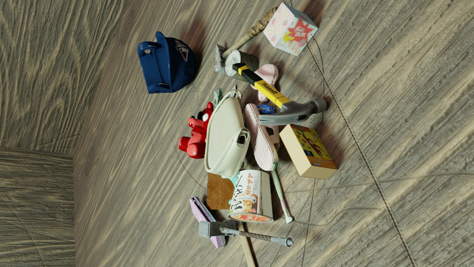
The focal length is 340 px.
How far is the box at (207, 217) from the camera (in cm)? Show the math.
Opposite edges: (191, 198), (223, 245)
Actual span ≈ 19.2 cm
Span in pixels = sqrt((223 - 191)^2 + (245 - 198)^2) = 57 px
Depth = focal length * actual span / span in pixels = 340 * 19.2 / 57 = 114.5 cm
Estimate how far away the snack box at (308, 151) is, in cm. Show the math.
Opposite edges: (291, 124), (323, 179)
Actual span ≈ 14.9 cm
Span in pixels = sqrt((323 - 291)^2 + (179 - 124)^2) = 64 px
Depth = focal length * actual span / span in pixels = 340 * 14.9 / 64 = 79.2 cm
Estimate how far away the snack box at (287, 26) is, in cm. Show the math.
Opposite edges: (271, 18), (308, 42)
Actual span ≈ 11.8 cm
Span in pixels = sqrt((308 - 271)^2 + (42 - 18)^2) = 44 px
Depth = focal length * actual span / span in pixels = 340 * 11.8 / 44 = 91.2 cm
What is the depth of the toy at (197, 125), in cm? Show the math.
Opposite edges: (208, 102), (197, 159)
Actual span ≈ 19.5 cm
Span in pixels = sqrt((208 - 197)^2 + (159 - 102)^2) = 58 px
Depth = focal length * actual span / span in pixels = 340 * 19.5 / 58 = 114.3 cm
